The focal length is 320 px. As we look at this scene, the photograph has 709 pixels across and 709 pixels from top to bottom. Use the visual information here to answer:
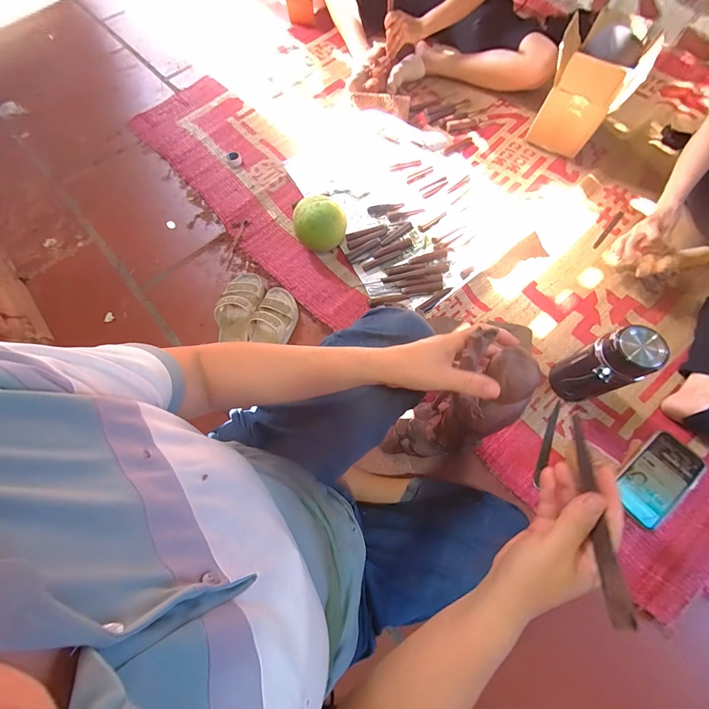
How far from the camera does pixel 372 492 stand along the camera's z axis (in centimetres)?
59.7

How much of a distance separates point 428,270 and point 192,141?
2.884 feet

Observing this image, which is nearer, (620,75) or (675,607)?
(675,607)

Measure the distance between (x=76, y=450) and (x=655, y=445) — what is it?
0.713 meters

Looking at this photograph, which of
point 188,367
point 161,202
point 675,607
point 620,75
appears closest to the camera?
point 188,367

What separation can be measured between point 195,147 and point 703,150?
1332 mm

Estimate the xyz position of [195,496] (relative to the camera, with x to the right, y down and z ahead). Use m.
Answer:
(-0.113, 0.101, 0.228)

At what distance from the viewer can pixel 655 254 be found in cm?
74.2

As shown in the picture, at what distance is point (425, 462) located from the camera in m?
0.671

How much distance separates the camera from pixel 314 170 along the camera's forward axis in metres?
0.983

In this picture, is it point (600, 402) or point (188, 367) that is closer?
point (188, 367)

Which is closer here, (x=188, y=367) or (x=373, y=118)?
(x=188, y=367)

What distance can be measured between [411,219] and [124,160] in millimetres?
937

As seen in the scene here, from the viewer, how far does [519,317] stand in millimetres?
791

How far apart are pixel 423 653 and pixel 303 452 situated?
9.32 inches

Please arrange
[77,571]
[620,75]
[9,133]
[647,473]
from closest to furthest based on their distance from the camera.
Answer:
[77,571] < [647,473] < [620,75] < [9,133]

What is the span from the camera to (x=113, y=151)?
102.8 centimetres

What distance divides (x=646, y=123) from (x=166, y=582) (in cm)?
152.2

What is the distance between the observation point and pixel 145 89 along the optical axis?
3.667ft

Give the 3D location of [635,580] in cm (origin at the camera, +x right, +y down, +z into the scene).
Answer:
(50.8, 41.0, 58.1)

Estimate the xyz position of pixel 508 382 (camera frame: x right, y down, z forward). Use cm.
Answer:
(15.5, 2.9, 32.4)

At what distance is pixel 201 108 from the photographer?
1.084 meters

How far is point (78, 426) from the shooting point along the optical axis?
0.643ft
